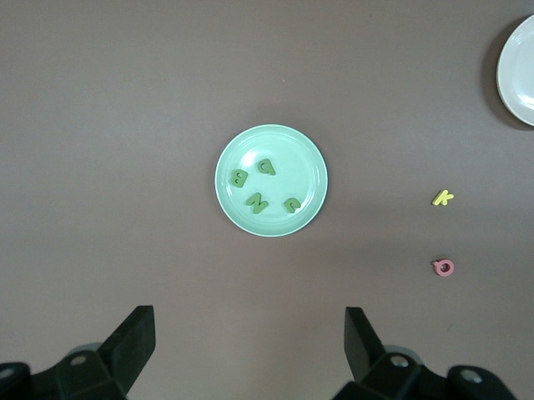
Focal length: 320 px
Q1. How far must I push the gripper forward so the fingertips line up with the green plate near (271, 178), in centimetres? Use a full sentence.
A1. The green plate lies ahead of the gripper tips, along the gripper axis, by 43.8 centimetres.

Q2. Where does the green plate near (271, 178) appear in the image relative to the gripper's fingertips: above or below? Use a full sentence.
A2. The green plate near (271, 178) appears above the gripper's fingertips in the image.

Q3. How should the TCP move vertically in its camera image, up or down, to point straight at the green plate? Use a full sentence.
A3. To point straight at the green plate, the robot's hand shifts in its camera picture up.

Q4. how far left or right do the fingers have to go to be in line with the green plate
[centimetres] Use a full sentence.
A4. Seen from the wrist camera, the green plate is offset from the fingertips by 1.3 centimetres right.

